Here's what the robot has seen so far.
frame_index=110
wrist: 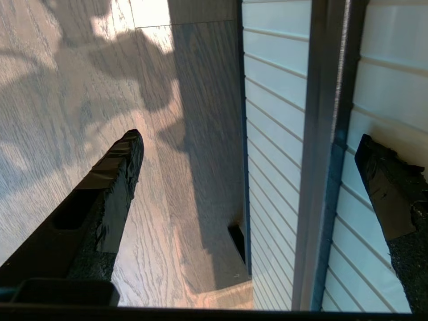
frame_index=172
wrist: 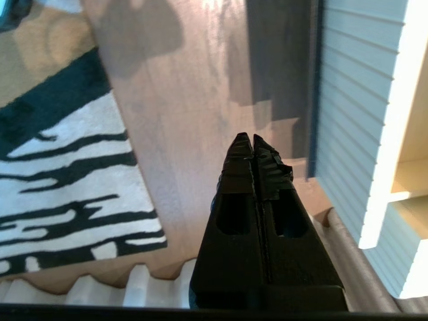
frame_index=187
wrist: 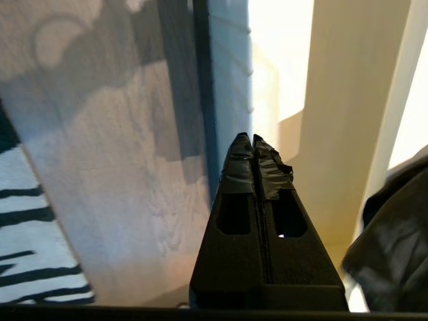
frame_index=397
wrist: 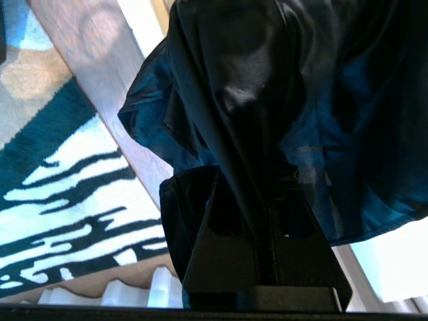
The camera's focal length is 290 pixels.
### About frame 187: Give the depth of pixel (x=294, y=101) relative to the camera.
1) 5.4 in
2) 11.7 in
2

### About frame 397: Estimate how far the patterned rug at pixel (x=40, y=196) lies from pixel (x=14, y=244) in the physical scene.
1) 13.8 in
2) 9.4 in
2

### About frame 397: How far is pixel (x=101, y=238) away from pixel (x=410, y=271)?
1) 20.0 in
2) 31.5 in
2

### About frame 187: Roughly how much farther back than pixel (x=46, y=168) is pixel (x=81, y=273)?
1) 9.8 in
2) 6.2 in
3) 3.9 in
2

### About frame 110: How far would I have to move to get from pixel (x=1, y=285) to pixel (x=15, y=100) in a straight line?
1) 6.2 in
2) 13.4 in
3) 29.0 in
2

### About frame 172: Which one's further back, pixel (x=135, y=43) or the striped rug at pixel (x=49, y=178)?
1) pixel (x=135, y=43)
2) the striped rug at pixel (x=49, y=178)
2

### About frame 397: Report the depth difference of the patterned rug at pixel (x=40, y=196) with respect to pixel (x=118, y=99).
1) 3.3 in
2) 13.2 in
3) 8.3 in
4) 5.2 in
4

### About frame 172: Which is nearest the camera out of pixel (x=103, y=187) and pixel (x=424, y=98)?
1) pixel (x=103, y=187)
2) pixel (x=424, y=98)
2

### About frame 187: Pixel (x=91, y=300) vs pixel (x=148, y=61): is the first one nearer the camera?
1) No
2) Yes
1

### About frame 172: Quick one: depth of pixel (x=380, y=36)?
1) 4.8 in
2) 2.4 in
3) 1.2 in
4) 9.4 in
4

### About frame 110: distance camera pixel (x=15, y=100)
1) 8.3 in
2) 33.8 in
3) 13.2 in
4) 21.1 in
3

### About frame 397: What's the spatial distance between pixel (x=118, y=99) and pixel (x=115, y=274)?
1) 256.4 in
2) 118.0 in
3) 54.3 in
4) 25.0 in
4

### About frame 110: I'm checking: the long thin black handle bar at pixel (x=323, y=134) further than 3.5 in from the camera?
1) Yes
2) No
1

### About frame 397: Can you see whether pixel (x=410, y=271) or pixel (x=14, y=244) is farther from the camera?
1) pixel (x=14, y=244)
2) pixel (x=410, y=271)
1

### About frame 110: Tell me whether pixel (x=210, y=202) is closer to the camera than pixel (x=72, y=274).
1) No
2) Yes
1

